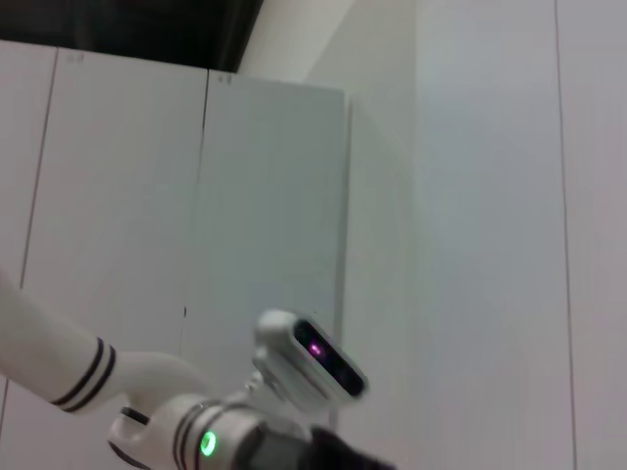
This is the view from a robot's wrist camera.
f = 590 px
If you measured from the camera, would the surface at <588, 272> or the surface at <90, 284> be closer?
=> the surface at <588, 272>
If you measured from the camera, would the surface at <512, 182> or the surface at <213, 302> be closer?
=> the surface at <512, 182>
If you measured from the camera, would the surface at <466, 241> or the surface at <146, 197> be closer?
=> the surface at <466, 241>
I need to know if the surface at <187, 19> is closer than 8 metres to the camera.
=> yep
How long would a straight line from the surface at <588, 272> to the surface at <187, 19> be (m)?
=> 4.30 metres
